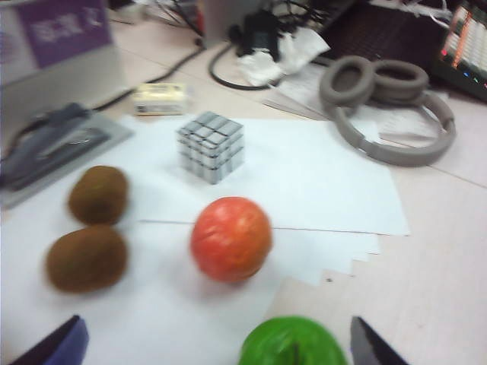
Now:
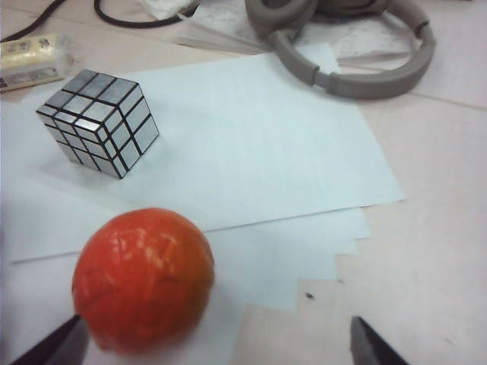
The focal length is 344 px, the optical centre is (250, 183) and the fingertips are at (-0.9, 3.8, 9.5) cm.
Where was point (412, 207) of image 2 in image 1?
[415, 241]
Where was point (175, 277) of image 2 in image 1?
[252, 234]
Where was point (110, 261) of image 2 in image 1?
[217, 218]
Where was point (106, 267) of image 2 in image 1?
[215, 221]
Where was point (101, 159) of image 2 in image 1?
[206, 168]
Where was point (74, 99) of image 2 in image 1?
[202, 128]
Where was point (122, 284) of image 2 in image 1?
[222, 231]
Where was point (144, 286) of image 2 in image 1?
[235, 235]
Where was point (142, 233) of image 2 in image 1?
[238, 208]
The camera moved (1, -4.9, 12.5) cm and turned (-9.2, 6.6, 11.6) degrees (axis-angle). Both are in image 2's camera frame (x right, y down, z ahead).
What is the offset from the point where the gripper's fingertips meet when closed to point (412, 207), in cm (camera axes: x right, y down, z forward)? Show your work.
Same point in image 1: (415, 241)
Lens distortion: small
Corrected for the turn = (415, 241) rotated by (9.2, -6.6, -11.6) degrees = (370, 156)
Shift in y = 156 - 207 = -51 px
Pixels from centre = 156 - 183 = -27 px
Depth = (focal length * move down - pixels from centre * move ahead) / shift = (344 * (-4.9) - (-27) * 12.5) / (-51) = (-1685.6 - (-337.5)) / (-51) = -1348.1 / (-51) = 26.4 cm
Right of the camera = (x - centre x) * depth / focal length = (412 - 250) * 26.4 / 344 = 12.4 cm
Down from the camera = (y - centre y) * depth / focal length = (207 - 183) * 26.4 / 344 = 1.8 cm
Offset = (right, down, depth) - fingertips = (12.4, 1.8, 26.4) - (-0.9, 3.8, 9.5) = (13.3, -2.0, 16.9) cm
Between the fingers? no
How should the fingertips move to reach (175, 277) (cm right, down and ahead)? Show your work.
Same point in image 1: (252, 234)
Lens distortion: small
Corrected for the turn = (252, 234) rotated by (9.2, -6.6, -11.6) degrees = (217, 181)
Shift in y = 181 - 277 = -96 px
Pixels from centre = 181 - 183 = -2 px
Depth = (focal length * move down - pixels from centre * move ahead) / shift = (344 * (-4.9) - (-2) * 12.5) / (-96) = (-1685.6 - (-25)) / (-96) = -1660.6 / (-96) = 17.3 cm
Right of the camera = (x - centre x) * depth / focal length = (175 - 250) * 17.3 / 344 = -3.8 cm
Down from the camera = (y - centre y) * depth / focal length = (277 - 183) * 17.3 / 344 = 4.7 cm
Offset = (right, down, depth) - fingertips = (-3.8, 4.7, 17.3) - (-0.9, 3.8, 9.5) = (-2.9, 0.9, 7.8) cm
Between the fingers? no
